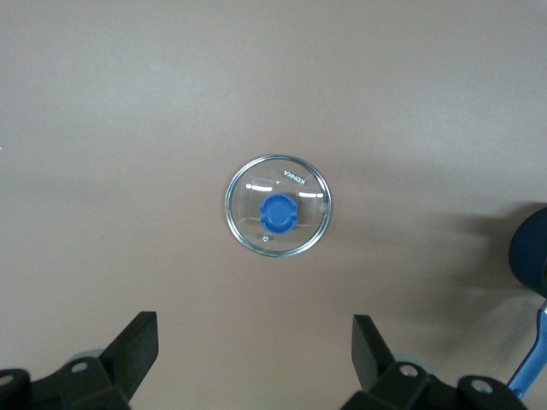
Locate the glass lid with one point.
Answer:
(278, 216)

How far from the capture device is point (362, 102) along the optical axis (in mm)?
514

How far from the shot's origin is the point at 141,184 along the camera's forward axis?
0.54 metres

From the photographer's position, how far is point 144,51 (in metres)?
0.49

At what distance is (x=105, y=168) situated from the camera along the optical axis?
1.754 ft

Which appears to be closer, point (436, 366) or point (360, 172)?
point (360, 172)

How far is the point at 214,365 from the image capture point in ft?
2.04

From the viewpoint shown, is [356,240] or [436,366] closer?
[356,240]

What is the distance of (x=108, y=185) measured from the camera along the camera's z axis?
541mm

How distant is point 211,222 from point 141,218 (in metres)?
0.12

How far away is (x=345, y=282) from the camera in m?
0.58

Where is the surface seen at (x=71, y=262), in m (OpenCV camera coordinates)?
(-0.357, 0.094, 0.572)

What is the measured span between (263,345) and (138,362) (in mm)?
520

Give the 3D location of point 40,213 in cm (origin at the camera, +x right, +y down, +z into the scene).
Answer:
(-39.6, 0.9, 55.2)

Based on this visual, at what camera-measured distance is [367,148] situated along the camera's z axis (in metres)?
0.53

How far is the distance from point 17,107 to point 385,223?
617mm

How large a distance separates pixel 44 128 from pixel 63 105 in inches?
1.98

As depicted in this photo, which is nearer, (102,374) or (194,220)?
(102,374)
